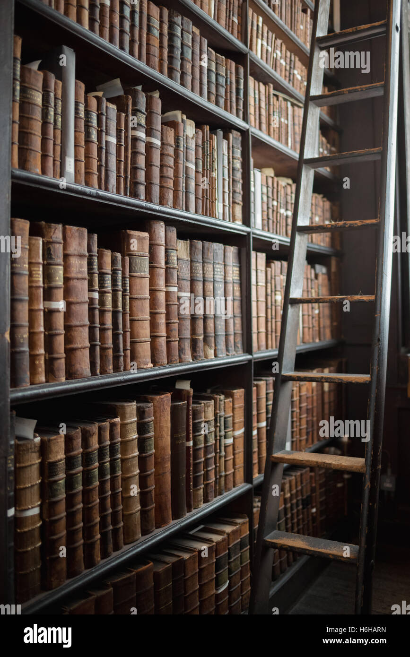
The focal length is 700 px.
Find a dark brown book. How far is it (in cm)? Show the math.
Pixel: (52, 299)
Edge pixels: (48, 224), (56, 380)
Size in the image = √((56 - 48)² + (380 - 224)²) = 156 px
Real size ≈ 39.1 cm
Depth = focal length × real size / size in the image = 700 × 39.1 / 156 = 175.4 cm
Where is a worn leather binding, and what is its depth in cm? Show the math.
Pixel: (28, 518)
Edge pixels: (25, 601), (28, 439)
Size in the image = √((28 - 25)² + (601 - 439)²) = 162 px
Real size ≈ 38.6 cm
Depth = focal length × real size / size in the image = 700 × 38.6 / 162 = 166.8 cm
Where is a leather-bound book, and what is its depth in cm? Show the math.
Pixel: (19, 306)
Edge pixels: (19, 386), (20, 219)
Size in the image = √((20 - 19)² + (386 - 219)²) = 167 px
Real size ≈ 39.4 cm
Depth = focal length × real size / size in the image = 700 × 39.4 / 167 = 165.1 cm
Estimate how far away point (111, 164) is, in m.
1.943
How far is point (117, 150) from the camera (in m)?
1.982
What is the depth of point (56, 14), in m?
1.742
